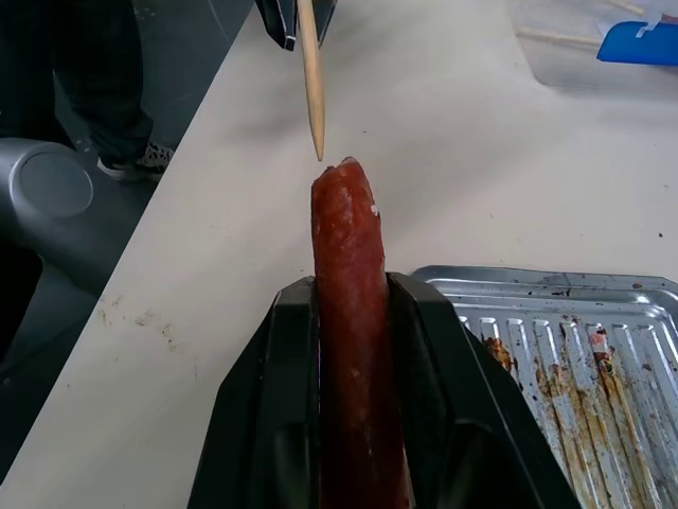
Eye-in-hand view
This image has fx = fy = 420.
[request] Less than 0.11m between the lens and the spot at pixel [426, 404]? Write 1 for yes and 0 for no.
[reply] 1
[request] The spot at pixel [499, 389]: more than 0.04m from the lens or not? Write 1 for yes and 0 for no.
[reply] 1
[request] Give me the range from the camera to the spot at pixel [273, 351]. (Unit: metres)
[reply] The spot at pixel [273, 351] appears at a camera distance of 0.067m.
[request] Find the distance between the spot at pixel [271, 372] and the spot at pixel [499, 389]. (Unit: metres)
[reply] The actual distance between the spot at pixel [271, 372] and the spot at pixel [499, 389] is close to 0.035m.
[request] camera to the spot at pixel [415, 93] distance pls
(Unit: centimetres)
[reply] The distance between the lens and the spot at pixel [415, 93] is 26.4cm.
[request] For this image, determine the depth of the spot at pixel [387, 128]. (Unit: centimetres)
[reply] The spot at pixel [387, 128] has a depth from the camera of 24.6cm.
